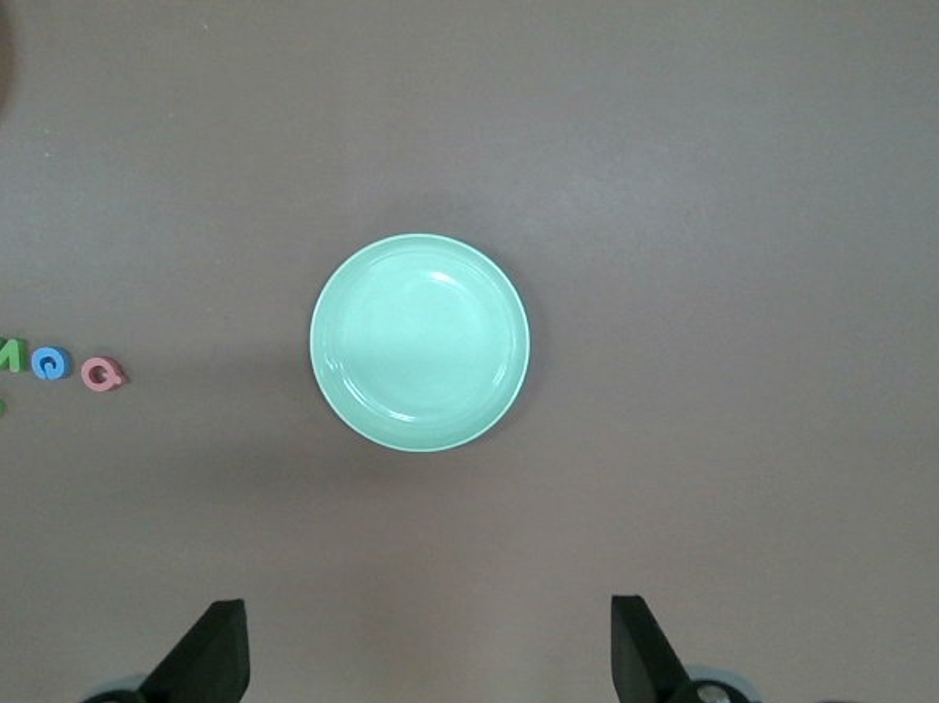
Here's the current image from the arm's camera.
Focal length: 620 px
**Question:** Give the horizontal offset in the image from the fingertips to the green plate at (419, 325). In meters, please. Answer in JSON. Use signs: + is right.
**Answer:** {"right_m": -0.032}

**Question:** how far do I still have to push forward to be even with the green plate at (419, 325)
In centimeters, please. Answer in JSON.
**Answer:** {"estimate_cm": 42.1}

